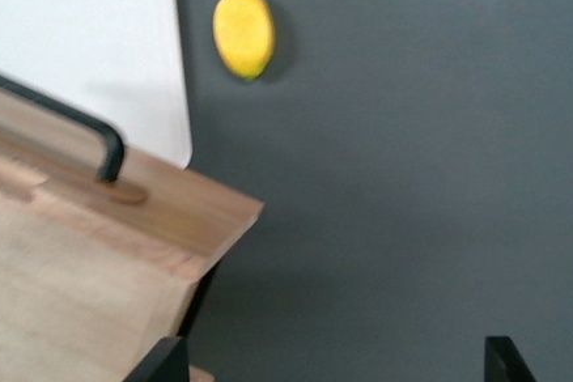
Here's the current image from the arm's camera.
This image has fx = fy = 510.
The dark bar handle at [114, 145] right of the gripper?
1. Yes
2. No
2
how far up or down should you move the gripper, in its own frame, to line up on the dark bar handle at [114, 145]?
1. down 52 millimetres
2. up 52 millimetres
2
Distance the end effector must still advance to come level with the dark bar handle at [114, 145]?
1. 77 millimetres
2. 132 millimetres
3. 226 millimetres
2
